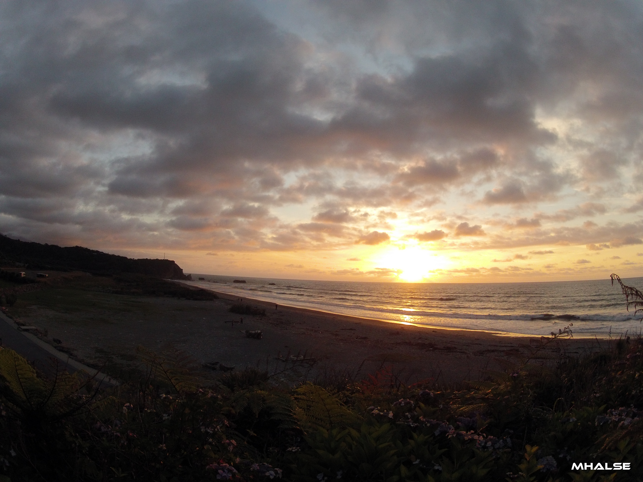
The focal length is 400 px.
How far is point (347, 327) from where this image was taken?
75.0 ft

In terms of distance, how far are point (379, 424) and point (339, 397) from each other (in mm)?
1172

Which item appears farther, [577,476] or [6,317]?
[6,317]

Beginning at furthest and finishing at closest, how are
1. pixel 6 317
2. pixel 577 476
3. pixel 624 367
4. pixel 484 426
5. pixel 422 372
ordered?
pixel 6 317
pixel 422 372
pixel 624 367
pixel 484 426
pixel 577 476

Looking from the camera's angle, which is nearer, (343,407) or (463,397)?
(343,407)

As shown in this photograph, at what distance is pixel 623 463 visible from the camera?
2.04 m

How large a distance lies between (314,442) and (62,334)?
1436 centimetres

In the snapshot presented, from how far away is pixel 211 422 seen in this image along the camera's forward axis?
8.10 feet

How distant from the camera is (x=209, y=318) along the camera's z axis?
2181 cm

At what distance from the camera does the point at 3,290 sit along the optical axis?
826 inches

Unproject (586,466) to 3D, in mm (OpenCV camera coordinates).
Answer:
(1469, 1252, 2211)

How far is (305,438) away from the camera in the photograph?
259 centimetres

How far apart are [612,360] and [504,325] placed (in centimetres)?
2710

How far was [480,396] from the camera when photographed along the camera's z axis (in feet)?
10.6

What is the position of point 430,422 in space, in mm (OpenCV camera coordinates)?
(712, 1191, 2613)

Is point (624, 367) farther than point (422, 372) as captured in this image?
No

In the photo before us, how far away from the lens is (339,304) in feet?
167

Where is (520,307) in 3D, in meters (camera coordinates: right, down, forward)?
(23.19, 7.72, 46.50)

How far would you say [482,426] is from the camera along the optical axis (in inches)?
102

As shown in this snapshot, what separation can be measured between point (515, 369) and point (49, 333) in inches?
570

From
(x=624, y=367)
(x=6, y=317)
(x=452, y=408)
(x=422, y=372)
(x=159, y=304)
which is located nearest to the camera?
(x=452, y=408)

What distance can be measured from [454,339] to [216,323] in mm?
11975

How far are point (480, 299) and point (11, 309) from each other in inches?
2333
